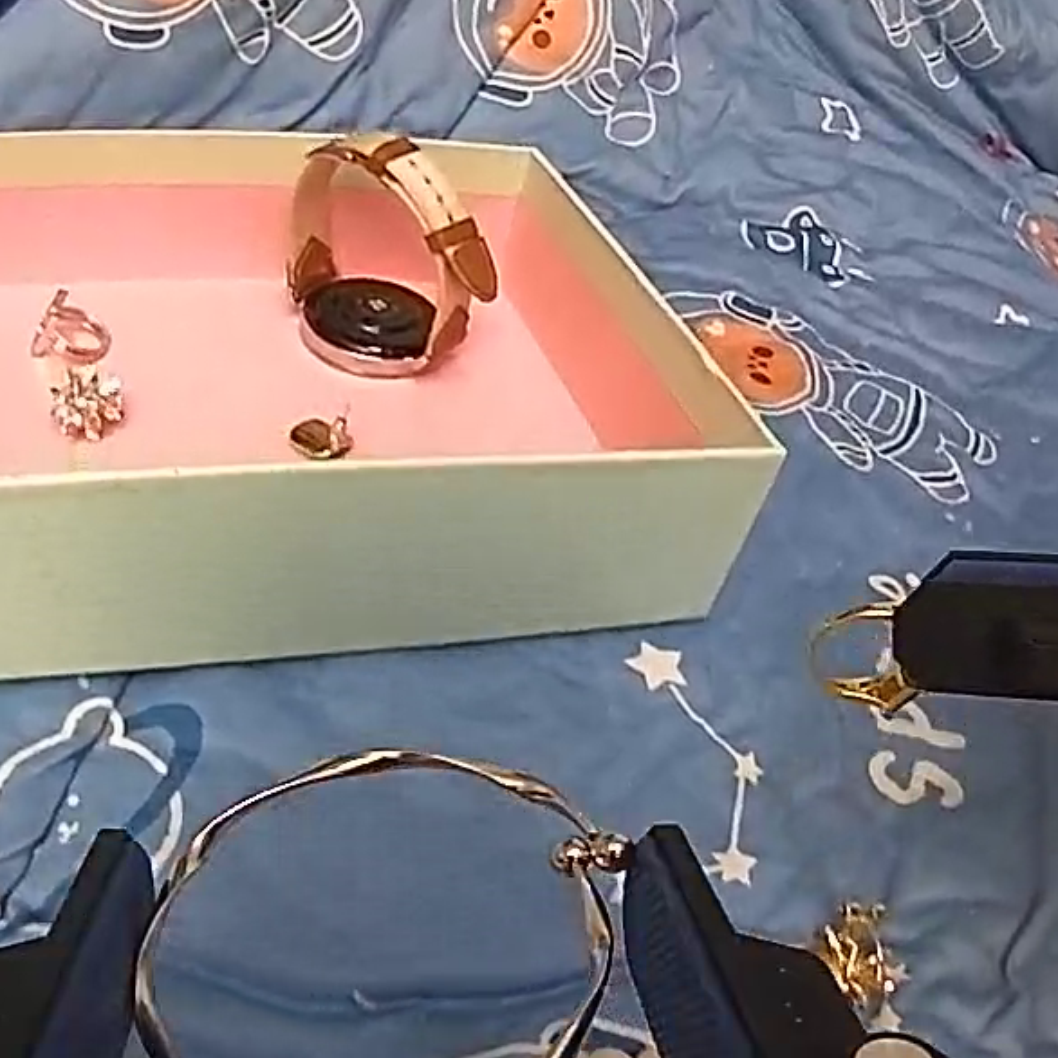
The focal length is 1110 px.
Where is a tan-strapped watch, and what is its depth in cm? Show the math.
Position in the image: (361, 322)
Edges: (392, 134), (392, 376)
Size in pixels = 376 - 134 = 242 px
True size ≈ 6.5 cm
Distance from the camera = focal length × true size / size in pixels = 1110 × 6.5 / 242 = 29.8 cm
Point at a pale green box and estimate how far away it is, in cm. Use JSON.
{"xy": [29, 575], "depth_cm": 18.7}
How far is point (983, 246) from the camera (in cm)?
44.0
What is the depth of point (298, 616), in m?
0.212
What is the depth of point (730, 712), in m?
0.228
